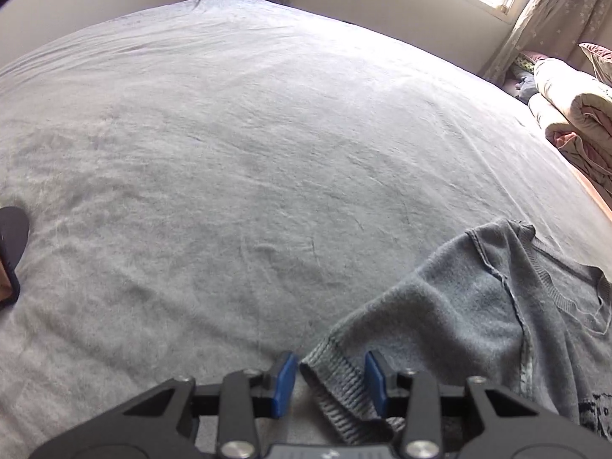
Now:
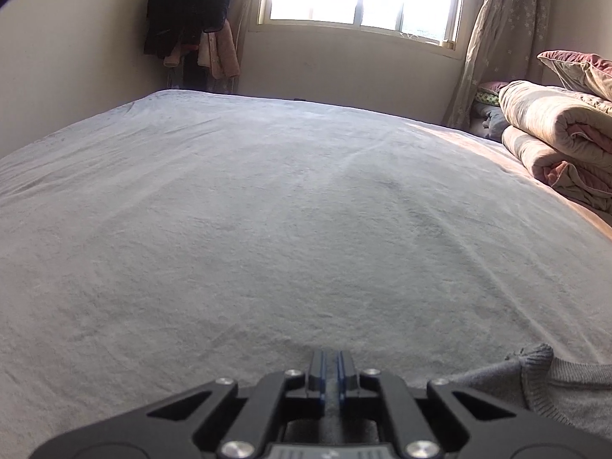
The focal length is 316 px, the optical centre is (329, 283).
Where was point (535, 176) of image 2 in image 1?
[546, 137]
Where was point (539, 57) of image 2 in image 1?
[581, 46]
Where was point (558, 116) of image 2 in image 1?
[576, 96]
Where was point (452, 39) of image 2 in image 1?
[507, 4]
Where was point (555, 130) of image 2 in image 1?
[571, 105]
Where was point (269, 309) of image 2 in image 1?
[365, 138]
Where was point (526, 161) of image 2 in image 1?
[542, 123]
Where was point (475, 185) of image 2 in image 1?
[492, 123]
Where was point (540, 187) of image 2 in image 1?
[546, 145]
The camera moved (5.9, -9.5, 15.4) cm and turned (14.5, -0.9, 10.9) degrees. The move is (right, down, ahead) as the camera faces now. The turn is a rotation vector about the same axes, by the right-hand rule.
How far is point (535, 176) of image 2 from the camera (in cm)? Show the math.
Same point in image 1: (546, 137)
Lens distortion: too large to triangulate
Depth by eye ≈ 68.0 cm
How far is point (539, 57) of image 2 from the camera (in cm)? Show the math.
Same point in image 1: (581, 46)
Lens distortion: too large to triangulate
Depth by eye ≈ 81.8 cm
